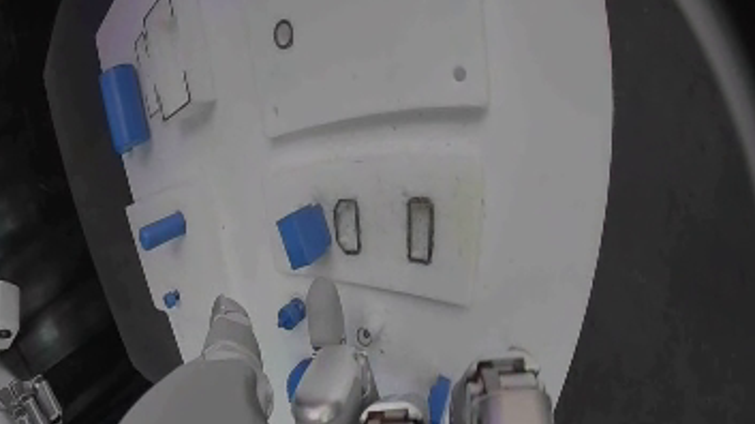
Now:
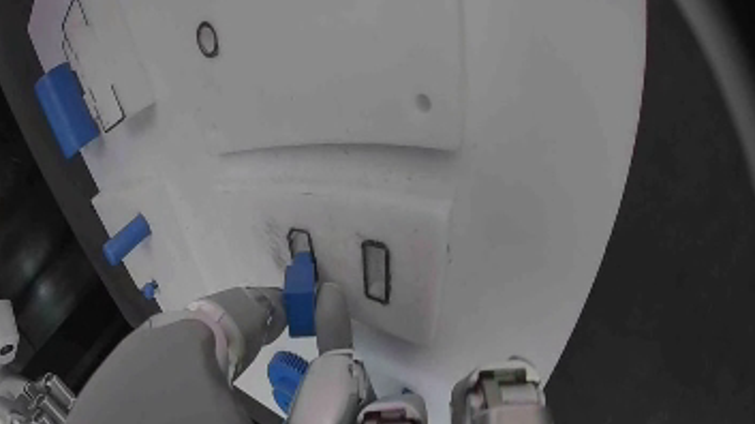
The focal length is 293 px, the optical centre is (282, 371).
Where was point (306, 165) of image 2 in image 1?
[357, 144]
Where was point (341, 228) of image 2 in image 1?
[388, 189]
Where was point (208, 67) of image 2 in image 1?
[280, 57]
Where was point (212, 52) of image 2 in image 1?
[287, 44]
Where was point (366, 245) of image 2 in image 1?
[412, 202]
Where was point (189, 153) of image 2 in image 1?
[241, 146]
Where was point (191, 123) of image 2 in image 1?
[249, 116]
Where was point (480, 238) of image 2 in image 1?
[509, 188]
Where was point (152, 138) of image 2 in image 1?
[205, 135]
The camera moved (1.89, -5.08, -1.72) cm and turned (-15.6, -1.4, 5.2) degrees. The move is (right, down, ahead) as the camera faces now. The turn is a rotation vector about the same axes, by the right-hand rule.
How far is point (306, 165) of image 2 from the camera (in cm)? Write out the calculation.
Same point in image 1: (357, 144)
Lens distortion: too large to triangulate
Depth by eye ≈ 10.9 cm
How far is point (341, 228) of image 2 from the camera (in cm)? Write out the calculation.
Same point in image 1: (388, 189)
Lens distortion: too large to triangulate
Depth by eye ≈ 10.8 cm
